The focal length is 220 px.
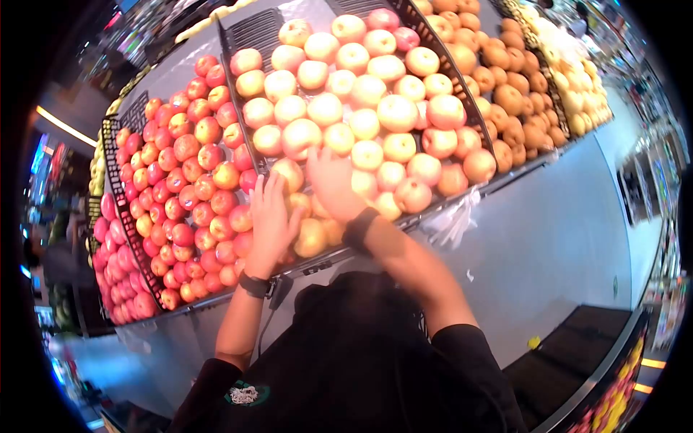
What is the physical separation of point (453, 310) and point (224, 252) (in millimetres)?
518

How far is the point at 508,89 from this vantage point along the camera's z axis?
469 mm

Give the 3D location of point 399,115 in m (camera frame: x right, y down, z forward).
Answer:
(0.086, -0.214, 0.418)

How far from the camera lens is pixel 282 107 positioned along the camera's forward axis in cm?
42.6

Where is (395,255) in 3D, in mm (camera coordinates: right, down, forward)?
(53, 50, 306)

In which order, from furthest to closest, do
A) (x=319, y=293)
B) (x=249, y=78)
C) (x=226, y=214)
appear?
(x=319, y=293) > (x=226, y=214) > (x=249, y=78)

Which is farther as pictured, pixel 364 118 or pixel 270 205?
pixel 364 118

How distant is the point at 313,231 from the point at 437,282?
10.66 inches

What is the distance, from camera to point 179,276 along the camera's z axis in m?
0.477

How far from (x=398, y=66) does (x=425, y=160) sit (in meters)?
0.236

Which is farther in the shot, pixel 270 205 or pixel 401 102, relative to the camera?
pixel 401 102

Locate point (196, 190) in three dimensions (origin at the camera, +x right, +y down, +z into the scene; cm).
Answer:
(-39.6, -7.3, 43.9)

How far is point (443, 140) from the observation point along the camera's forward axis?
0.470 meters

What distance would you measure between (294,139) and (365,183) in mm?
178

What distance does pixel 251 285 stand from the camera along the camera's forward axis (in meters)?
0.336

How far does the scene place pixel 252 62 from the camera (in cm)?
38.1

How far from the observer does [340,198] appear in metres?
0.355

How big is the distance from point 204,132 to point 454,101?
0.579 meters

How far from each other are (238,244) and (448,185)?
1.759 feet

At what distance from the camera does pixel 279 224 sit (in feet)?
1.217

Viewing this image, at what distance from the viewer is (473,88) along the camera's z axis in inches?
18.30

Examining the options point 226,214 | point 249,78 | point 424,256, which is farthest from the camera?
point 226,214
